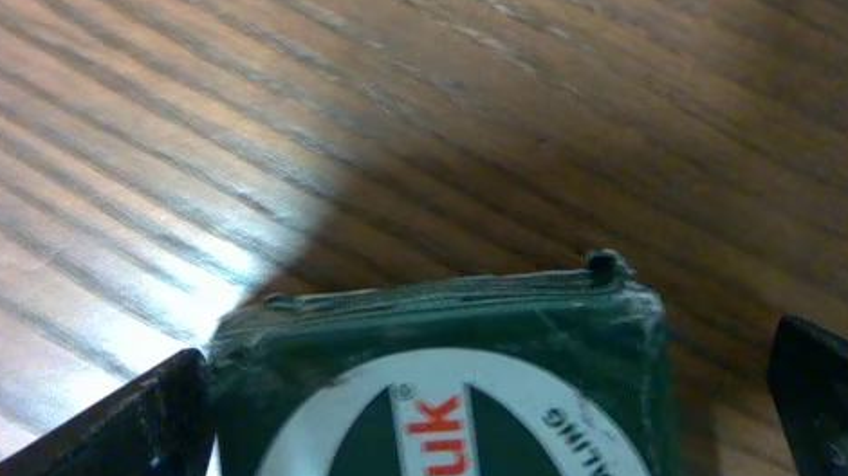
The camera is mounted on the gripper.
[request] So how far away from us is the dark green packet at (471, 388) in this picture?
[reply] It's 2.9 inches away.
